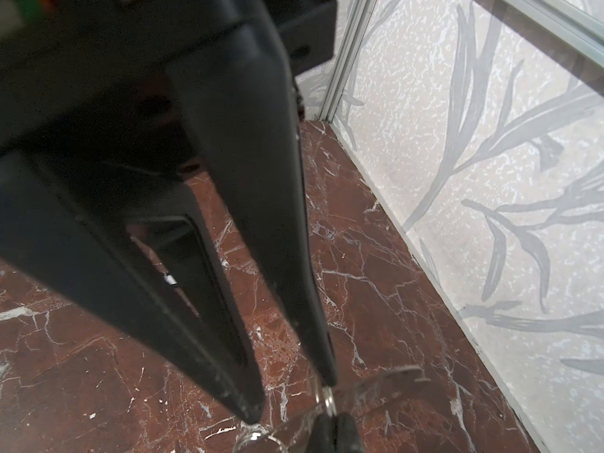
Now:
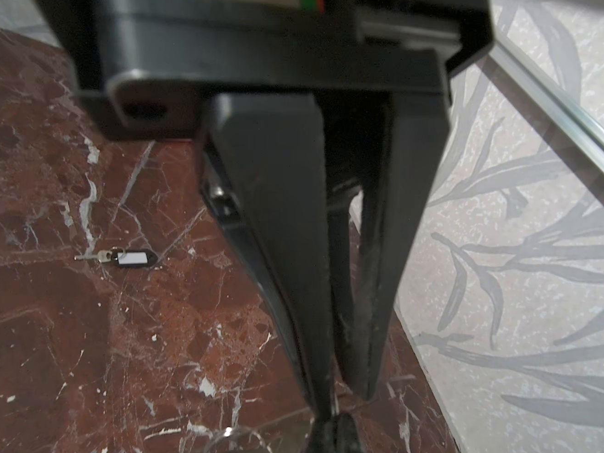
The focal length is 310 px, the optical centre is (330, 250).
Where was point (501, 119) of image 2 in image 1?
[520, 62]
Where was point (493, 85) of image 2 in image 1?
[506, 27]
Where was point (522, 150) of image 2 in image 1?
[549, 91]
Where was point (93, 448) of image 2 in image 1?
[163, 451]
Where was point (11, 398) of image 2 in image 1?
[92, 415]
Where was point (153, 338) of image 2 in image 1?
hidden
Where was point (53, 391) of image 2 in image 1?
[124, 406]
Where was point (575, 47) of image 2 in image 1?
out of view
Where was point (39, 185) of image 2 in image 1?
hidden
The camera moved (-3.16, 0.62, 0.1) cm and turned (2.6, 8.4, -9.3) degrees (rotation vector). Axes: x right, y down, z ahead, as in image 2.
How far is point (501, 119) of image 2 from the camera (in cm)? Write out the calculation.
Match in image 1: (520, 62)
Lens distortion: small, but non-square pixels can throw off triangulation
Depth ≈ 50.6 cm
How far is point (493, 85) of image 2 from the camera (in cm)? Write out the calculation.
Match in image 1: (506, 27)
Lens distortion: small, but non-square pixels can throw off triangulation
Depth ≈ 51.6 cm
